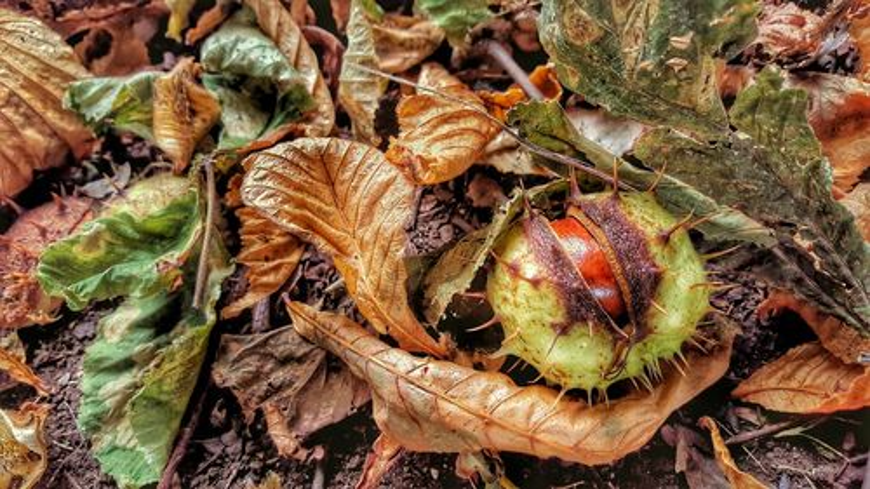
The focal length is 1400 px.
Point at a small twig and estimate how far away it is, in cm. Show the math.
Position in the image: (206, 235)
Opposite edges: (199, 308), (209, 157)
Apparent size = sqrt((209 - 199)^2 + (308 - 157)^2) = 151 px
Real size: about 4.2 cm
Depth = focal length * real size / apparent size = 1400 * 4.2 / 151 = 38.9 cm
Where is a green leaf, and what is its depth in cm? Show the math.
Position in the image: (126, 246)
Opposite edges: (47, 293), (199, 202)
Apparent size = sqrt((199 - 47)^2 + (293 - 202)^2) = 177 px
Real size: about 4.8 cm
Depth = focal length * real size / apparent size = 1400 * 4.8 / 177 = 38.0 cm
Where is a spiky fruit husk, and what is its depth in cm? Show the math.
Position in the image: (594, 338)
Opposite edges: (503, 328), (702, 268)
Apparent size = sqrt((702 - 503)^2 + (328 - 268)^2) = 208 px
Real size: about 4.8 cm
Depth = focal length * real size / apparent size = 1400 * 4.8 / 208 = 32.3 cm
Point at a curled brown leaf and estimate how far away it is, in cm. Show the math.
Position in the image: (498, 401)
Opposite edges: (296, 328), (662, 422)
Apparent size = sqrt((662 - 296)^2 + (422 - 328)^2) = 378 px
Real size: about 9.3 cm
Depth = focal length * real size / apparent size = 1400 * 9.3 / 378 = 34.4 cm
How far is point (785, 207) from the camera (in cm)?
34.1
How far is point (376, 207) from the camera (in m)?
0.358
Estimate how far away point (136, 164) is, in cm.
43.1
